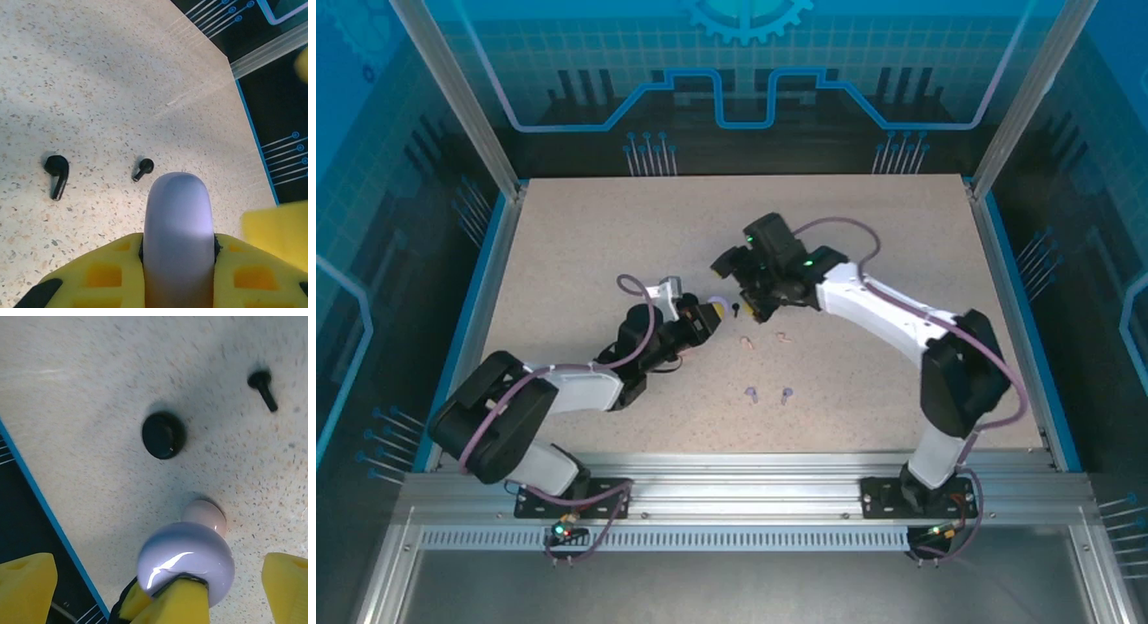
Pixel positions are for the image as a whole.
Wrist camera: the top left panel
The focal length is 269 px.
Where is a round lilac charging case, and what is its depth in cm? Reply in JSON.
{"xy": [177, 221], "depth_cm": 7.1}
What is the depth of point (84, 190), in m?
0.215
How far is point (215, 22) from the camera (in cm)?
64.6
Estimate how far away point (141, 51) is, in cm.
37.4
